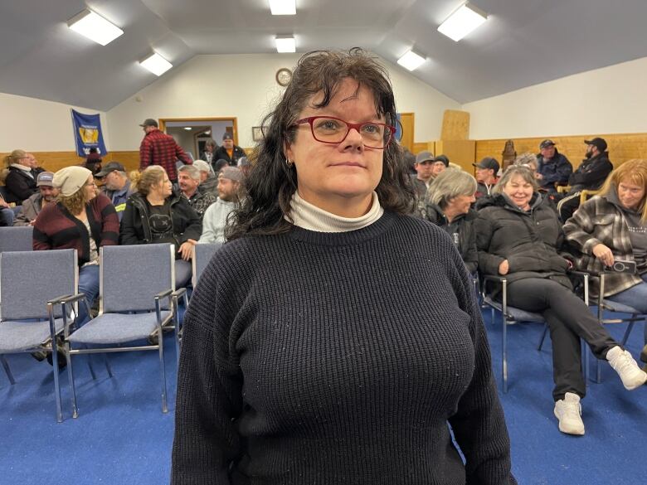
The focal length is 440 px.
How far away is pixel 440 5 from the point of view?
21.0 feet

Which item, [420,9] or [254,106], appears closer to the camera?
[420,9]

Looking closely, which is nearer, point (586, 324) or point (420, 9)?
point (586, 324)

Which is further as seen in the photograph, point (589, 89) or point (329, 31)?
point (329, 31)

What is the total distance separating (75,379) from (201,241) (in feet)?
4.27

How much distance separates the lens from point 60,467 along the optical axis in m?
1.97

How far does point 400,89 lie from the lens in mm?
10266

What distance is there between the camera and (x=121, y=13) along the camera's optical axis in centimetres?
639

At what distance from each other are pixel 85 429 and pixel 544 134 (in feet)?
25.2

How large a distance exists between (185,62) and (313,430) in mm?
10676

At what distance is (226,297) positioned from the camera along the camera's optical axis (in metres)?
0.85

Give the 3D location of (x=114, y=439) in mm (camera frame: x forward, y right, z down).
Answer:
(2152, -1025, 966)

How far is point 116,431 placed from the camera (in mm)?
2219

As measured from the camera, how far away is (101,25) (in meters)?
6.35

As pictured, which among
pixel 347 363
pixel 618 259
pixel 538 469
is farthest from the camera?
pixel 618 259

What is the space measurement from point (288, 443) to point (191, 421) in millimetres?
214

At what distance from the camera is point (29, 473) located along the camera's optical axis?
1931 mm

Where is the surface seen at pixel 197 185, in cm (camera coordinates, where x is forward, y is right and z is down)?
(459, -131, -60)

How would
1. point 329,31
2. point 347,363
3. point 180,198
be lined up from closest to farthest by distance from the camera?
point 347,363 → point 180,198 → point 329,31

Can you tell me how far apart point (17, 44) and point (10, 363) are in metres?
4.66

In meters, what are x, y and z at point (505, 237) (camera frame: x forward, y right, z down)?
(2.78, 1.15, -0.03)

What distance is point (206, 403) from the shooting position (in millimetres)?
879

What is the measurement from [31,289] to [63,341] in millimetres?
440
